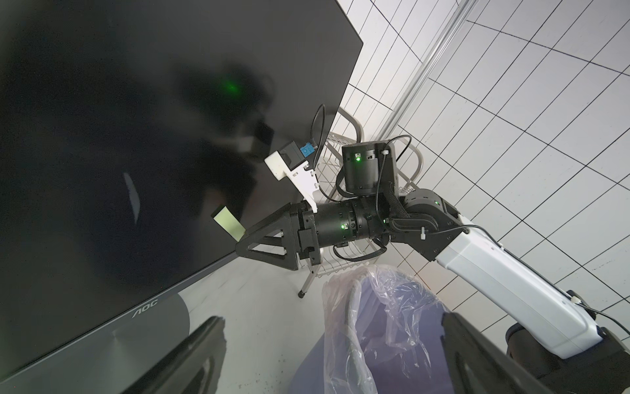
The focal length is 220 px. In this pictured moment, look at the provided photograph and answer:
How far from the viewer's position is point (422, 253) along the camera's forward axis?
0.252 meters

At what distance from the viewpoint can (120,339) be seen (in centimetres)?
34.3

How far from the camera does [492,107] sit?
0.629 m

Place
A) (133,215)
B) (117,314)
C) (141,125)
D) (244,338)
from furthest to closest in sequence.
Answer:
1. (244,338)
2. (117,314)
3. (133,215)
4. (141,125)

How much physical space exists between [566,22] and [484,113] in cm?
22.9

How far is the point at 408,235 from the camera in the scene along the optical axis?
0.253m

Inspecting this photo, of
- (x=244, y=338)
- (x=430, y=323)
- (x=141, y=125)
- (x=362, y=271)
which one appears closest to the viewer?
(x=141, y=125)

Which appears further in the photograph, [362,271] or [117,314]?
[362,271]

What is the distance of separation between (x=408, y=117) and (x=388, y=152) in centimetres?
64.6

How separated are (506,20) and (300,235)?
805mm

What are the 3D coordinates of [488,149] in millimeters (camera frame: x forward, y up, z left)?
(637, 127, -483)

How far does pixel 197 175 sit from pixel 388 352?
41.9 cm

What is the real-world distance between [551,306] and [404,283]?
0.570 ft

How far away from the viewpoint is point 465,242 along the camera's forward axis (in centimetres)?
23.9

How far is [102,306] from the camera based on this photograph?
0.181 metres

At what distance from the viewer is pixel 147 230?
0.605 ft

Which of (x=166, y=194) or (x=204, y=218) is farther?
(x=204, y=218)

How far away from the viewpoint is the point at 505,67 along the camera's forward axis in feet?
1.989

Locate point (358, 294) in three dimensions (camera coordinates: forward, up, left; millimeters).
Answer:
(297, -122, -51)

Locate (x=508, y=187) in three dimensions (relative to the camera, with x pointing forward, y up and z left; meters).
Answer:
(0.606, 0.024, -0.516)

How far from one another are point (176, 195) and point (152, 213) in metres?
0.021

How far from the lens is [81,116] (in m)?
0.120

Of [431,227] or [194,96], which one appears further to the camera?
[431,227]
